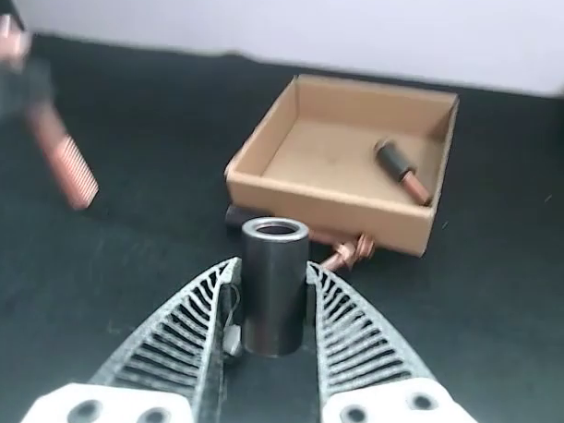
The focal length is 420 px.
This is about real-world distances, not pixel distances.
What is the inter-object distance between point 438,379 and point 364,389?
17.4 centimetres

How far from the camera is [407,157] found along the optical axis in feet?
1.26

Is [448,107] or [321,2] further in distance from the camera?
[321,2]

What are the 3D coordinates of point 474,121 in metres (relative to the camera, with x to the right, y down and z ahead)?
(0.198, -0.093, 0.422)

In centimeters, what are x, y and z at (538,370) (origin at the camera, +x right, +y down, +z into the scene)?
(14.4, 9.0, 23.0)

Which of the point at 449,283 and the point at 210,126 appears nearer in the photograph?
the point at 449,283

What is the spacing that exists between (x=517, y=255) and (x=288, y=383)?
185mm

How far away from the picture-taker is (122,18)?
588 millimetres

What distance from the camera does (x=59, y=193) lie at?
15.15 inches

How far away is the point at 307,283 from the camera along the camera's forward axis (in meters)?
0.12

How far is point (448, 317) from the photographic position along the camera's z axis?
0.26 m

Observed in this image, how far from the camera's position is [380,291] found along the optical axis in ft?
0.91

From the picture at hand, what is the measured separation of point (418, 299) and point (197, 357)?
0.693ft

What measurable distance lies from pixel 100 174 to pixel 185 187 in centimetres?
8.9

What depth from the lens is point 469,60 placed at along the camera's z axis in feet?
1.49

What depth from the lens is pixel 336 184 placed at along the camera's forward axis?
0.37 meters

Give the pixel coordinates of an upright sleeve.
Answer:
(274, 300)

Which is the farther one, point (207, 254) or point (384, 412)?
point (207, 254)
